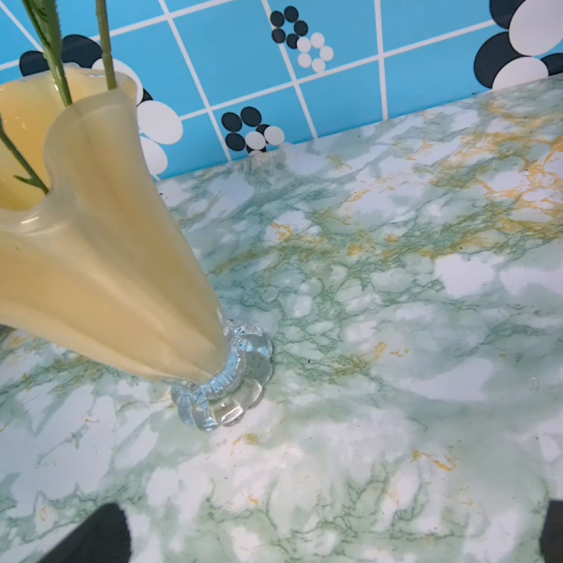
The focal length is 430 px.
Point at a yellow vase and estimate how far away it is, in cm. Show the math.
Pixel: (76, 264)
Edges: (48, 339), (132, 86)
Apparent size = √((132 − 48)² + (339 − 86)²) = 267 px
Real size ≈ 12.4 cm
Depth = focal length × real size ÷ apparent size = 430 × 12.4 ÷ 267 = 20.0 cm
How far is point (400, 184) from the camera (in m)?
0.437
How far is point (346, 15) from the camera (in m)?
0.431
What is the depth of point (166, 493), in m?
0.322
